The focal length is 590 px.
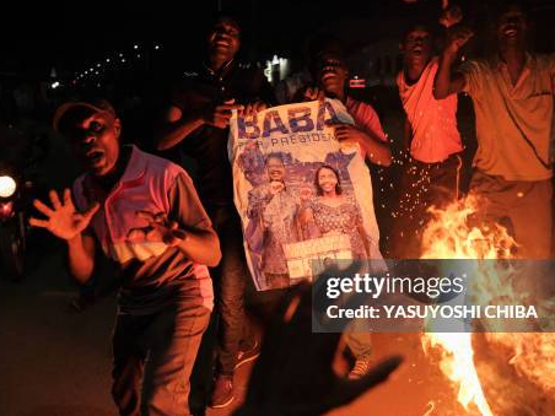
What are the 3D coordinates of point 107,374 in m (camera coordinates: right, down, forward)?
(-1.22, 1.20, 4.19)

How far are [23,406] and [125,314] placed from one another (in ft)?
4.74

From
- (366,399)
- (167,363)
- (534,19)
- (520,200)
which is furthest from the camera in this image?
(534,19)

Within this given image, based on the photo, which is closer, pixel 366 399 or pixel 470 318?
pixel 366 399

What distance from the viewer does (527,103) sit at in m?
4.35

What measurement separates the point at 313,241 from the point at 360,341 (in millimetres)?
769

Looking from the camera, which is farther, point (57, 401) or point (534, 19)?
point (534, 19)

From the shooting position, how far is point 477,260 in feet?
15.2

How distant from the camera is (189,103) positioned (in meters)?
3.81

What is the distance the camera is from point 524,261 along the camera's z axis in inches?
185

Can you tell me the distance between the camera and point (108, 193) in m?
2.86

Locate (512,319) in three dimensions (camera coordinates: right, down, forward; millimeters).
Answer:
(1712, 816, 4418)

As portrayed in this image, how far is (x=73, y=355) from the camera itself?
4.49m

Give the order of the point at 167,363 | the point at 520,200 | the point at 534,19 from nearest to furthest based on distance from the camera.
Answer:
the point at 167,363, the point at 520,200, the point at 534,19

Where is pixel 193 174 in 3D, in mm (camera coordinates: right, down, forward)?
(-1791, -704, 12502)

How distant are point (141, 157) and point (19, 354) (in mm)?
2546

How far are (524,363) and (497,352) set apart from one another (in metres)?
0.32

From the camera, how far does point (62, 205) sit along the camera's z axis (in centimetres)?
278

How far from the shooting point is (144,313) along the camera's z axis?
112 inches

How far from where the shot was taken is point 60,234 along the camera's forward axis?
2.71 m

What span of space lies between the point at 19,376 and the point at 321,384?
2.17m

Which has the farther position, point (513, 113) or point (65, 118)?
point (513, 113)

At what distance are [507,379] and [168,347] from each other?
210 centimetres
